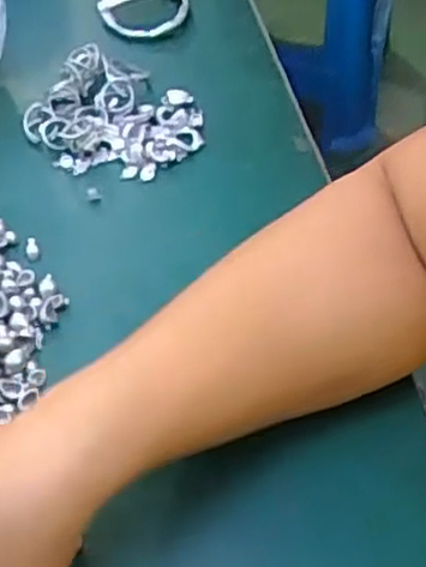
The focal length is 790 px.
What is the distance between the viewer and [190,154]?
1.539 ft

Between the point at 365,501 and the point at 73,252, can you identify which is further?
the point at 73,252

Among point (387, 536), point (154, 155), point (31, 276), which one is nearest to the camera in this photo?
point (387, 536)

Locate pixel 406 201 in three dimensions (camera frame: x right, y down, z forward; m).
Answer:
(0.079, -0.033, 0.329)

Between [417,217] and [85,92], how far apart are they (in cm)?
24.9

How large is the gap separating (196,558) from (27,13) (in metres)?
0.391

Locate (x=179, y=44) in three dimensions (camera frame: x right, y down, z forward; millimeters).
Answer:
(-22, -152, 523)

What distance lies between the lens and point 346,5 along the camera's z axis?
1.270 m

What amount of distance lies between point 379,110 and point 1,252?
1.105 metres

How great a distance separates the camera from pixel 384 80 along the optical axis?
1.394 metres

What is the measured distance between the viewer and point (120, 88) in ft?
1.614

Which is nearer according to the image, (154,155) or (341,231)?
(341,231)

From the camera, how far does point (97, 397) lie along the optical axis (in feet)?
0.941

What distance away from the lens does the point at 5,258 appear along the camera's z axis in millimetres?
422

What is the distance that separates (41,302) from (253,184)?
0.141 metres

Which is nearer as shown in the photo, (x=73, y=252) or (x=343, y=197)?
(x=343, y=197)

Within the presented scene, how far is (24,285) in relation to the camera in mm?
409

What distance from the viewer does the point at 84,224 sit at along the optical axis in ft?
1.455

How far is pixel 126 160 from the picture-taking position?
466 millimetres

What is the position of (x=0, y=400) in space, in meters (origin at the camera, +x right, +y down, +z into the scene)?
(-0.099, 0.055, 0.367)

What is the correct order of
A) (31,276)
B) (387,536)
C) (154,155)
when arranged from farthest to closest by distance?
(154,155) > (31,276) > (387,536)

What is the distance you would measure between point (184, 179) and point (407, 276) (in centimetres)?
17.9

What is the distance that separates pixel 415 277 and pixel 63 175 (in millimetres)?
229
